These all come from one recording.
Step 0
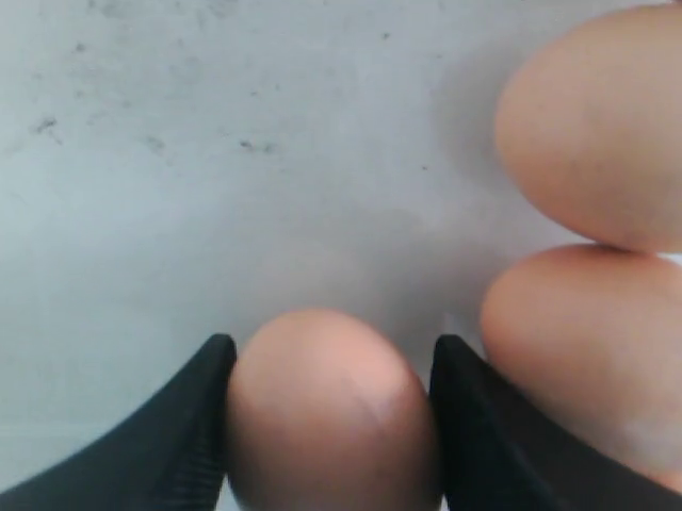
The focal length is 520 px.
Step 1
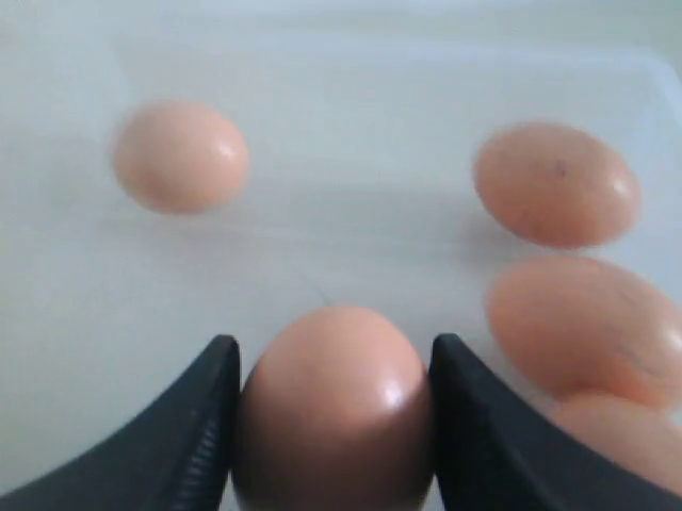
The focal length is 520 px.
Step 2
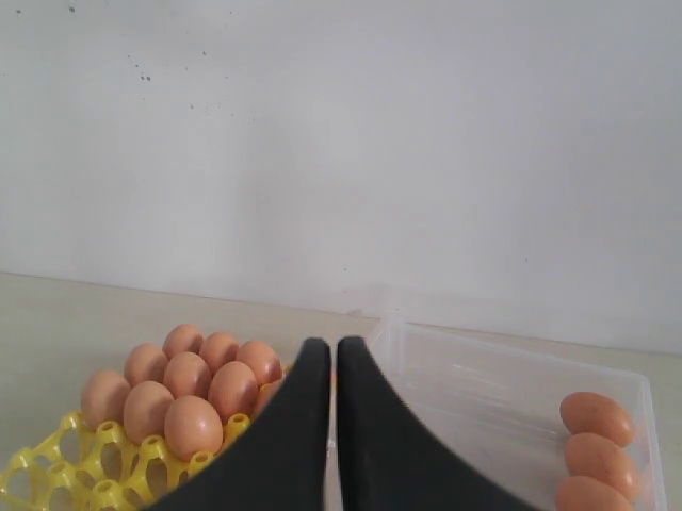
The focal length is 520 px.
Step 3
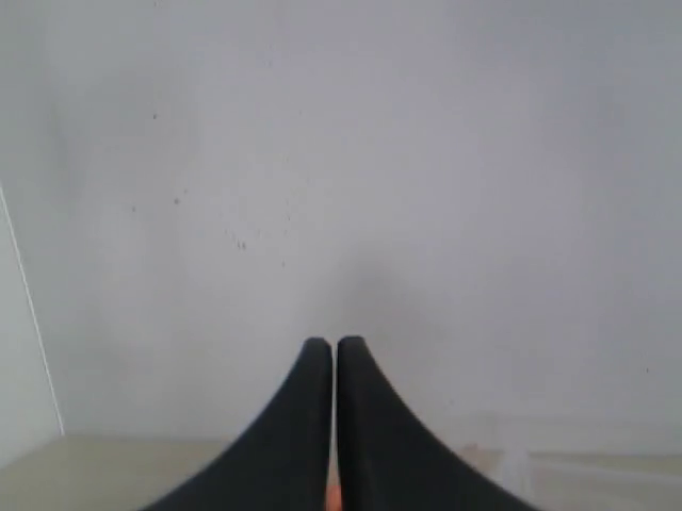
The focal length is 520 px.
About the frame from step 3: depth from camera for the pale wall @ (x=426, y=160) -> About 25 inches.
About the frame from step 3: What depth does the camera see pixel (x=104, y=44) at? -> About 32 inches.
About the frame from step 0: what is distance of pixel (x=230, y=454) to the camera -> About 4 inches.
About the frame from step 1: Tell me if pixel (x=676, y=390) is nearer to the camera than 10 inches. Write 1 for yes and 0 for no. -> 1
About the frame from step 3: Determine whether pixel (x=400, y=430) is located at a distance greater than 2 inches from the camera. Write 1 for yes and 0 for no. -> 1
